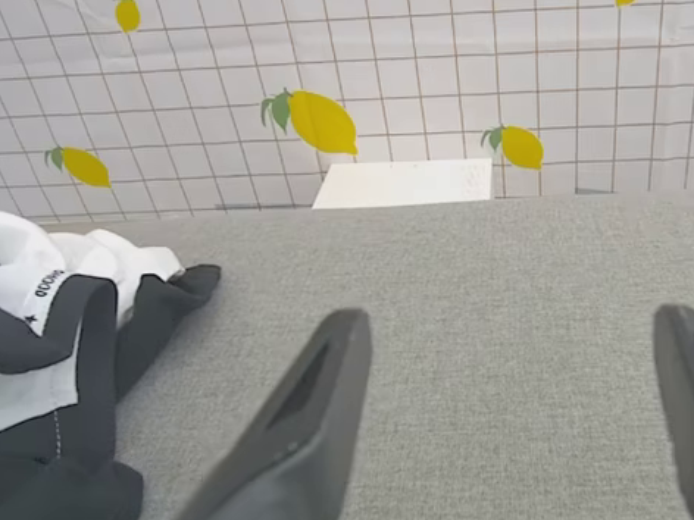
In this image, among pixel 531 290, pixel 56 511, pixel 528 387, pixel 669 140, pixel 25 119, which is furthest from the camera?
pixel 25 119

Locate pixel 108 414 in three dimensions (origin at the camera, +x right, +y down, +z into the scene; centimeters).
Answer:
(-9.3, 6.1, 30.5)

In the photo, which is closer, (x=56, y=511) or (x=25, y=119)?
(x=56, y=511)

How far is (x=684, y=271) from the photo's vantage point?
331 millimetres

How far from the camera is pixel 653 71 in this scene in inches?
31.43

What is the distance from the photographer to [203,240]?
0.45m

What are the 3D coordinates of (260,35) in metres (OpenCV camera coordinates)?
(-0.096, -0.258, 0.872)

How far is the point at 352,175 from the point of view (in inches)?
36.38

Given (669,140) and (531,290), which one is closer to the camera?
(531,290)

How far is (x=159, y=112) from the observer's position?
95.7 cm

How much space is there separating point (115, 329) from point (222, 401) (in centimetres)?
5.3

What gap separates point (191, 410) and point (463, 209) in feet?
0.63

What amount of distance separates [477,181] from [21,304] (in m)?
0.64

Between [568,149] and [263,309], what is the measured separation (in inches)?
24.03

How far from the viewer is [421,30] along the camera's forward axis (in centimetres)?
83.1

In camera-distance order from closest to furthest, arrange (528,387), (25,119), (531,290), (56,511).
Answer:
(56,511) < (528,387) < (531,290) < (25,119)

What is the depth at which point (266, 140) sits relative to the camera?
95.1 centimetres

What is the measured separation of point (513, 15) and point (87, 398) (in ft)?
2.16

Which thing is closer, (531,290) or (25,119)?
(531,290)

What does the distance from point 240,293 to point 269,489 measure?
1.035ft

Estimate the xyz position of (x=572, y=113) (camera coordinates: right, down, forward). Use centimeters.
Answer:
(27.0, -17.8, 84.9)

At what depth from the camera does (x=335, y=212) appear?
17.72 inches

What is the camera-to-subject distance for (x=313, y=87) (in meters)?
0.90
